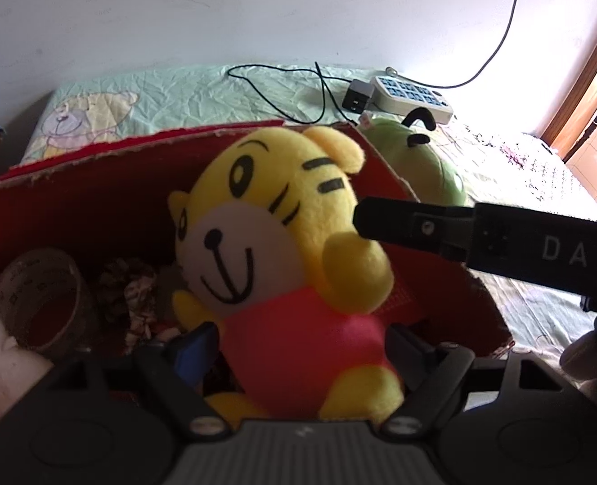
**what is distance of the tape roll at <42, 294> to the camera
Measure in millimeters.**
approx. 211 millimeters

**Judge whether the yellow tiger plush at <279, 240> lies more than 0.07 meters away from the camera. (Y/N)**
Y

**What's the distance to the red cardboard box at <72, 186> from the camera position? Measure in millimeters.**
approx. 169 millimeters

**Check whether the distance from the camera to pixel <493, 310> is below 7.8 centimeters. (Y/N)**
N

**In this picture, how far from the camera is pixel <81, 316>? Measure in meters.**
approx. 0.179 meters

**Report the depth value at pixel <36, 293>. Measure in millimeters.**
approx. 205 millimeters

